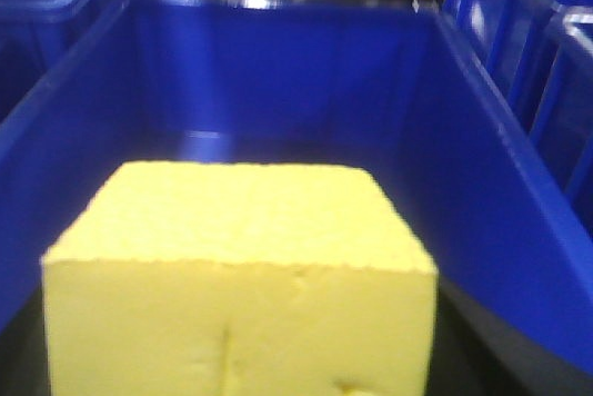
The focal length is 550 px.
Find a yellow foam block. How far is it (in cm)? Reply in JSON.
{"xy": [231, 303], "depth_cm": 7.2}
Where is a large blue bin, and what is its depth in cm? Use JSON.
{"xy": [167, 80], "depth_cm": 65.0}
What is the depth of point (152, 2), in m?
0.612
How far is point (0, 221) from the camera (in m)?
0.344
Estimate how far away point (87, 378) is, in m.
0.076
